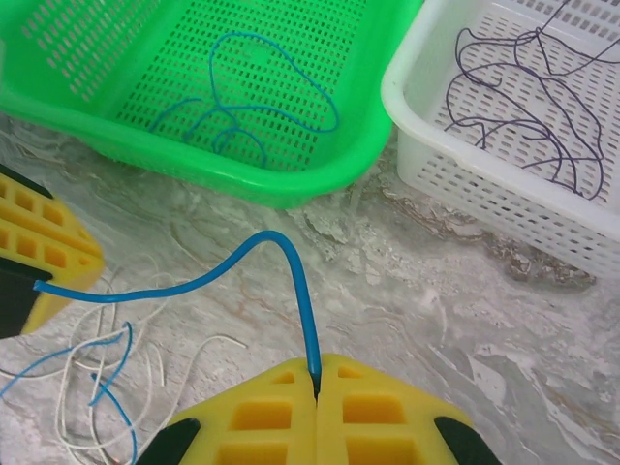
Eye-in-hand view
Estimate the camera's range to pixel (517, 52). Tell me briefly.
Maybe 39.5 centimetres.
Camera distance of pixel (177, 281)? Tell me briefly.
Estimated at 27.4 centimetres.
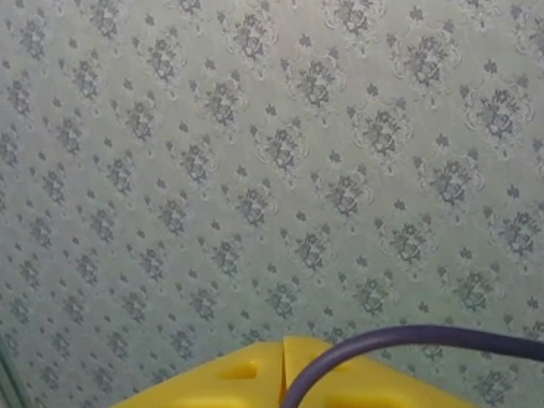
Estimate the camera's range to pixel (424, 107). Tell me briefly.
Maybe 56.7 centimetres.
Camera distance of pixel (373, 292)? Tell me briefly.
Estimated at 68.0 centimetres.
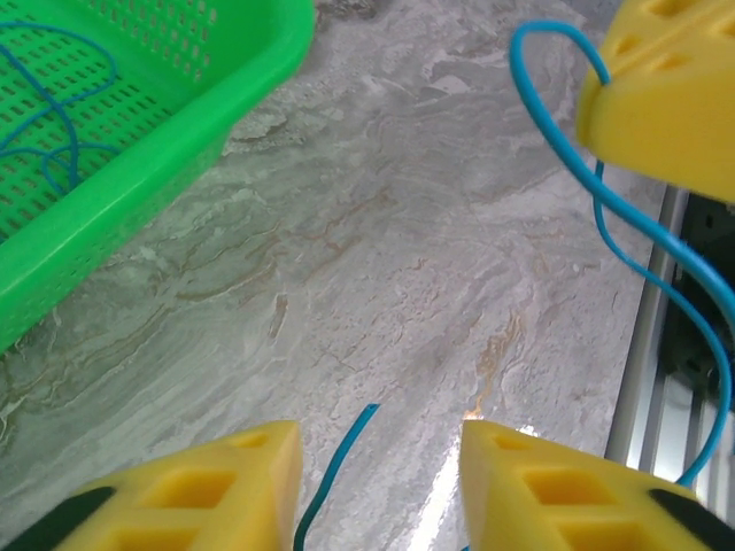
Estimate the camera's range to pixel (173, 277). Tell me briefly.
Maybe 22.2 centimetres.
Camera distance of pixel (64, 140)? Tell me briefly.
Estimated at 22.8 centimetres.
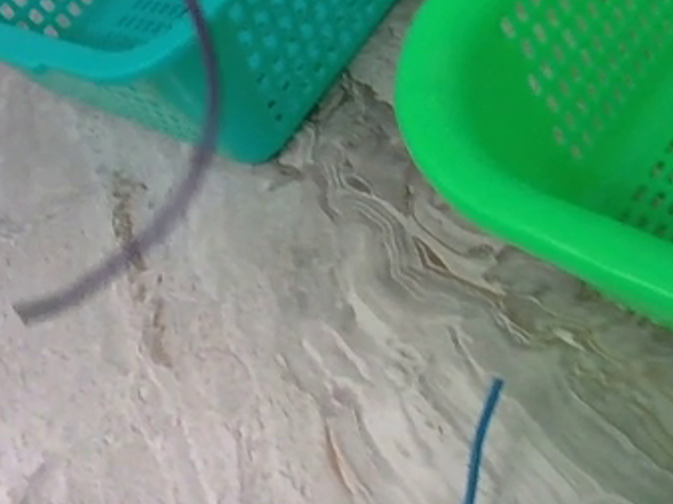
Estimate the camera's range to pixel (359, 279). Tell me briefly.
Maybe 30.4 centimetres.
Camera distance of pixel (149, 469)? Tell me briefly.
Estimated at 29.3 centimetres.
